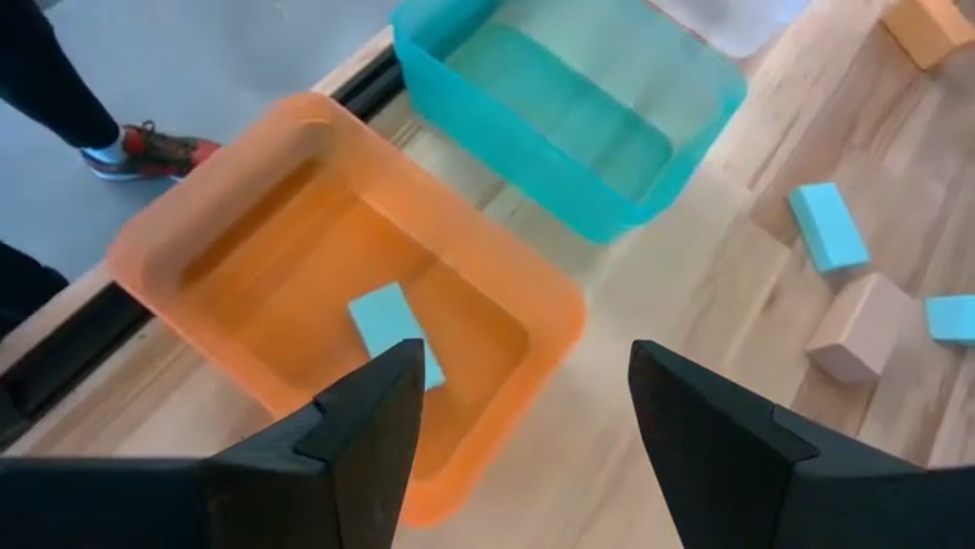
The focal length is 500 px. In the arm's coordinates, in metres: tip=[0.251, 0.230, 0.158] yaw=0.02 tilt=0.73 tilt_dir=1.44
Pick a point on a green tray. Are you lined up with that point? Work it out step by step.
Green tray: pixel (686, 92)
Where the gripper would land, going straight down: (472, 426)
Offset right in the picture ≈ 0.140 m
Offset up in the picture ≈ 0.213 m
Picture right, in the arm's axes = (cos(yaw), sin(yaw)) = (cos(0.02), sin(0.02)) = (1.000, 0.020)
Picture up, in the arm's axes = (-sin(yaw), cos(yaw)) = (-0.020, 1.000)
Move = offset right × picture right + offset up × picture up = 0.140 × (1.000, 0.020) + 0.213 × (-0.020, 1.000) = (0.136, 0.216) m
Goal = tip + move = (0.251, 0.230) + (0.136, 0.216) = (0.387, 0.446) m
Distance to move = √(0.136² + 0.216²) = 0.255 m
Lined up (within 0.02 m)? 0.255 ≥ 0.02, so no
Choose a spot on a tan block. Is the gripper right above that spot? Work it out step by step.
Tan block: pixel (856, 327)
Where the gripper would land, going straight down: (472, 426)
Offset right in the picture ≈ 0.225 m
Offset up in the picture ≈ 0.055 m
Picture right, in the arm's axes = (cos(yaw), sin(yaw)) = (cos(0.02), sin(0.02)) = (1.000, 0.020)
Picture up, in the arm's axes = (-sin(yaw), cos(yaw)) = (-0.020, 1.000)
Move = offset right × picture right + offset up × picture up = 0.225 × (1.000, 0.020) + 0.055 × (-0.020, 1.000) = (0.224, 0.059) m
Goal = tip + move = (0.251, 0.230) + (0.224, 0.059) = (0.475, 0.289) m
Distance to move = √(0.224² + 0.059²) = 0.232 m
Lined up (within 0.02 m)? 0.232 ≥ 0.02, so no
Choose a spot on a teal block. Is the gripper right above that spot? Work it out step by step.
Teal block: pixel (827, 226)
Where the gripper would land, going straight down: (472, 426)
Offset right in the picture ≈ 0.239 m
Offset up in the picture ≈ 0.128 m
Picture right, in the arm's axes = (cos(yaw), sin(yaw)) = (cos(0.02), sin(0.02)) = (1.000, 0.020)
Picture up, in the arm's axes = (-sin(yaw), cos(yaw)) = (-0.020, 1.000)
Move = offset right × picture right + offset up × picture up = 0.239 × (1.000, 0.020) + 0.128 × (-0.020, 1.000) = (0.236, 0.133) m
Goal = tip + move = (0.251, 0.230) + (0.236, 0.133) = (0.487, 0.363) m
Distance to move = √(0.236² + 0.133²) = 0.271 m
Lined up (within 0.02 m)? 0.271 ≥ 0.02, so no
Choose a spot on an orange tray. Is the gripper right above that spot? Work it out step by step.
Orange tray: pixel (198, 229)
Where the gripper would land, going straight down: (472, 426)
Offset right in the picture ≈ -0.144 m
Offset up in the picture ≈ 0.093 m
Picture right, in the arm's axes = (cos(yaw), sin(yaw)) = (cos(0.02), sin(0.02)) = (1.000, 0.020)
Picture up, in the arm's axes = (-sin(yaw), cos(yaw)) = (-0.020, 1.000)
Move = offset right × picture right + offset up × picture up = -0.144 × (1.000, 0.020) + 0.093 × (-0.020, 1.000) = (-0.146, 0.090) m
Goal = tip + move = (0.251, 0.230) + (-0.146, 0.090) = (0.105, 0.320) m
Distance to move = √((-0.146)² + 0.090²) = 0.172 m
Lined up (within 0.02 m)? 0.172 ≥ 0.02, so no
